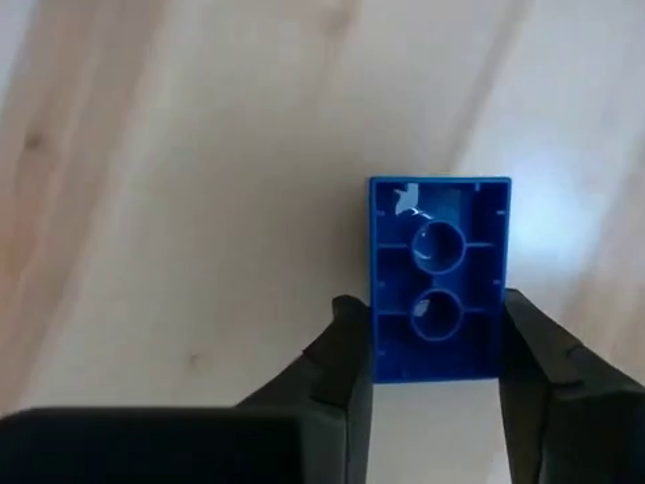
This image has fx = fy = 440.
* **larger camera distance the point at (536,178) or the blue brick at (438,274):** The point at (536,178).
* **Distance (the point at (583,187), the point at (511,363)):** 7.1cm.
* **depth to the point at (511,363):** 7.0cm.
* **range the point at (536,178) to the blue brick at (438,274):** 5.0cm.
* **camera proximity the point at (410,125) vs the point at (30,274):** The point at (410,125).
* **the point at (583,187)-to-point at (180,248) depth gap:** 2.2cm.
